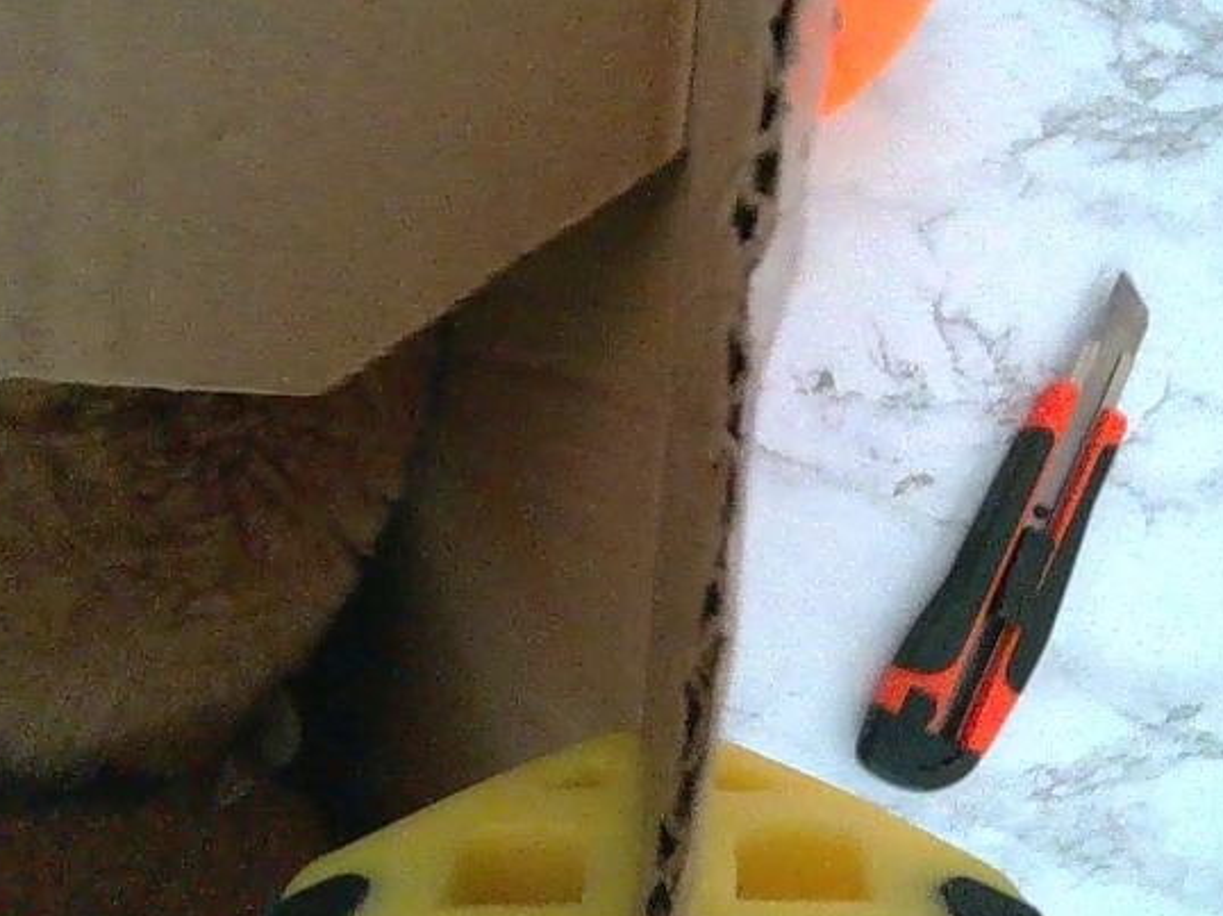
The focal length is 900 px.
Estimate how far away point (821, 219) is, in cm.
29.5
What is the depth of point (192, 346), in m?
0.080
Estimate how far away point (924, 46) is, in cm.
30.4
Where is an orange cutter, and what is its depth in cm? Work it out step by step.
Pixel: (955, 680)
Edge pixels: (897, 782), (1136, 354)
Size in pixels = sqrt((1136 - 897)^2 + (782 - 354)^2) = 490 px
Actual size: about 16.6 cm
Distance from the camera = focal length * actual size / size in pixels = 900 * 16.6 / 490 = 30.5 cm
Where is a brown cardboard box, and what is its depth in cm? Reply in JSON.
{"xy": [258, 137], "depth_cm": 7.9}
